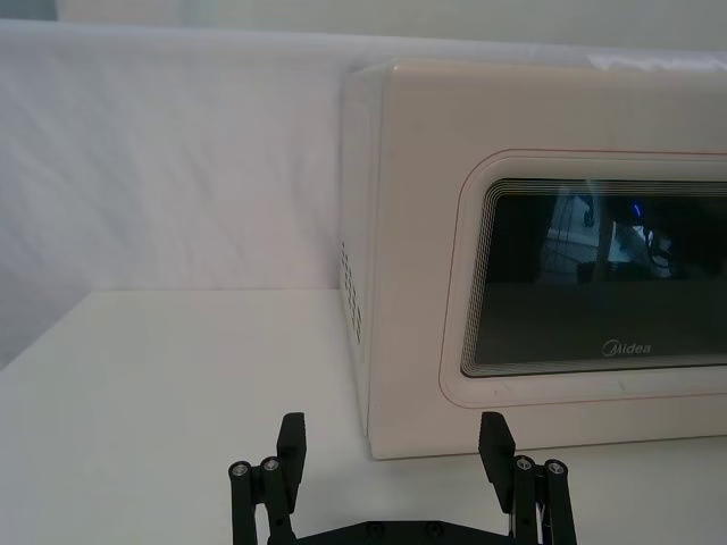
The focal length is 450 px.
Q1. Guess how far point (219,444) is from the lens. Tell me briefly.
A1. About 33.6 cm.

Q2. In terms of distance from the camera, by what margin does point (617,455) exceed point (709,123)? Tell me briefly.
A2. Roughly 8.7 cm farther from the camera.

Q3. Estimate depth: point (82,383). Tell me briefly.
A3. The depth is 38.7 cm.

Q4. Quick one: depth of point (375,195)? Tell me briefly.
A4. Point (375,195) sits about 23.9 cm away.

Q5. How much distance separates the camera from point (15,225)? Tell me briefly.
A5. Around 51.9 cm.

